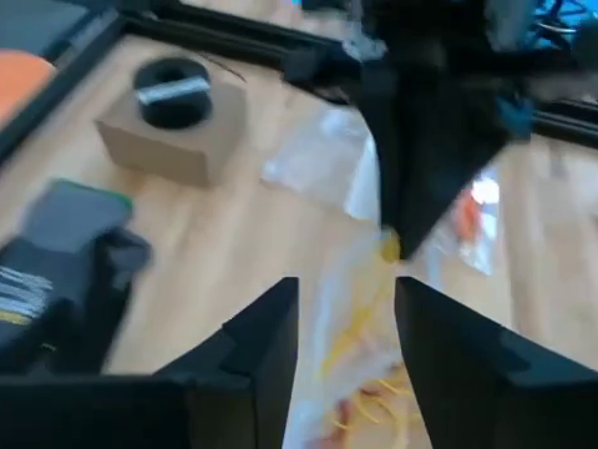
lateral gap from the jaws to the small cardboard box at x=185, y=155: left: 13 cm
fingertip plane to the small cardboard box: 27 cm
